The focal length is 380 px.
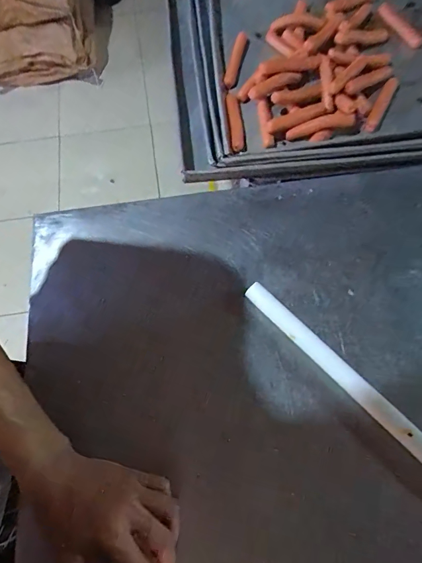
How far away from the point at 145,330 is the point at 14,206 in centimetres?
139.6

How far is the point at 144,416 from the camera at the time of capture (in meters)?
0.428

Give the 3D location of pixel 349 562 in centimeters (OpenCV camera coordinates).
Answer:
(13.4, 27.2, 37.1)

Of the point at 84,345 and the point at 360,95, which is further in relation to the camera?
the point at 360,95

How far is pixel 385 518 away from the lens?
1.223ft

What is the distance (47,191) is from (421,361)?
1.572m

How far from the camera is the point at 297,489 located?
40.3 centimetres

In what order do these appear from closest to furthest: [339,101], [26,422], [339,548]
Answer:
1. [26,422]
2. [339,548]
3. [339,101]

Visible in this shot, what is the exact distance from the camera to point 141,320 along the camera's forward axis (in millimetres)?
450

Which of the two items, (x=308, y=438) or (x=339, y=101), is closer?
(x=308, y=438)

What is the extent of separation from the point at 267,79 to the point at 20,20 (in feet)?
5.862

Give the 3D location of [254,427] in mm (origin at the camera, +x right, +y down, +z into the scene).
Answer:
(48, 160, 421)

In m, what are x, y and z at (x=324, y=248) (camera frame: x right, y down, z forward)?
(0.139, -0.041, 0.470)

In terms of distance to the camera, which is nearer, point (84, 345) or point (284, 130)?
point (84, 345)

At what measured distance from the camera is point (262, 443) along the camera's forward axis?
41.7cm

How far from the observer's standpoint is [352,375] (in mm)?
401

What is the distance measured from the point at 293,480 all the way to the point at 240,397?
10.1cm

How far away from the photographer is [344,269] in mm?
462

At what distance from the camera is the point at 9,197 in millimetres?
1593

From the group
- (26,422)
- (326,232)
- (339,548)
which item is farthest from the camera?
(326,232)

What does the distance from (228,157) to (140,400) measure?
1.065 ft

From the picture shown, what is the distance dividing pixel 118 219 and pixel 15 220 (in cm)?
124.8

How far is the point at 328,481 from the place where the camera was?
397 millimetres
